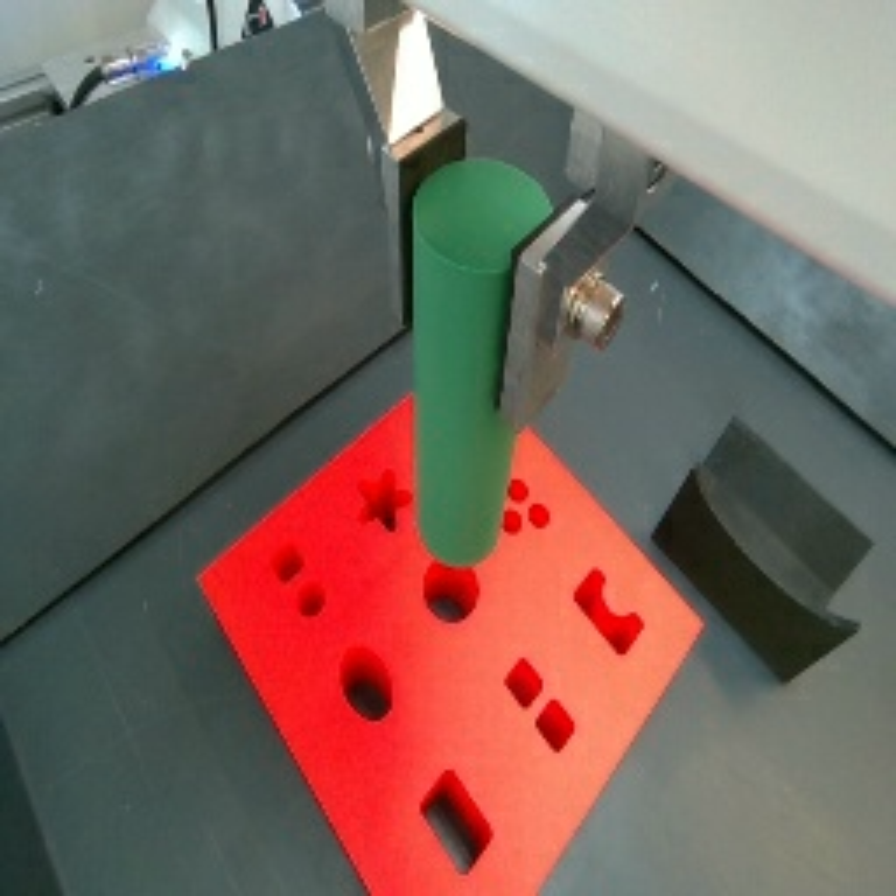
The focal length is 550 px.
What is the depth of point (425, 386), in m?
0.147
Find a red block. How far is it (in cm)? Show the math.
Pixel: (456, 729)
Edge pixels: (310, 780), (610, 523)
Apparent size = √((610 - 310)² + (780 - 523)²) = 395 px
True size ≈ 22.6 cm
Distance from the camera = focal length · true size / apparent size = 550 · 22.6 / 395 = 31.5 cm
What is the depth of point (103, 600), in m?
0.379
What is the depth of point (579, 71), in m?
0.074
